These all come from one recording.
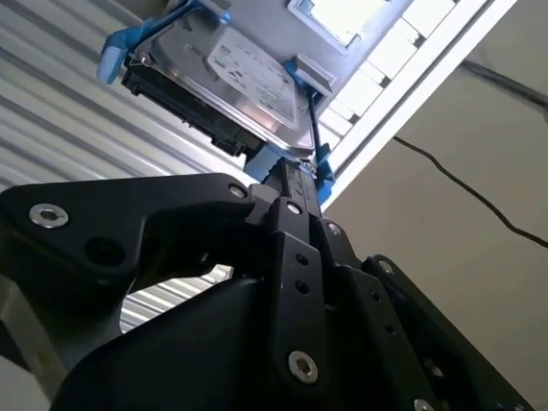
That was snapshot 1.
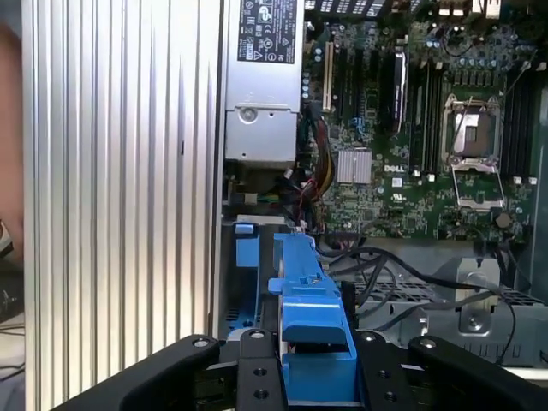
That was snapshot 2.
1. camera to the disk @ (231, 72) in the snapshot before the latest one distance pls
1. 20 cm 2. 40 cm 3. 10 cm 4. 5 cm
1
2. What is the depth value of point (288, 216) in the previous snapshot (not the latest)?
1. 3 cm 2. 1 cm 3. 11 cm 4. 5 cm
3
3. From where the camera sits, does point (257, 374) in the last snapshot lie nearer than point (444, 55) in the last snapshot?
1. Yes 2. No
1
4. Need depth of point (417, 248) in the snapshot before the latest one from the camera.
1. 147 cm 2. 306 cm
1
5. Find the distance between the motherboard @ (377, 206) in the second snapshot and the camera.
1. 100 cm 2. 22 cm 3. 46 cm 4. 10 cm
3
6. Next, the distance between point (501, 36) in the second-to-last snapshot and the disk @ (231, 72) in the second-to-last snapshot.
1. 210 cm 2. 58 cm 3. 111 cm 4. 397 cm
3
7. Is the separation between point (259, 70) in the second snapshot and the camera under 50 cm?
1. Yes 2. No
1
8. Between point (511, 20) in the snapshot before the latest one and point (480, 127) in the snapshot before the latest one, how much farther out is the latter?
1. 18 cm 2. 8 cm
1
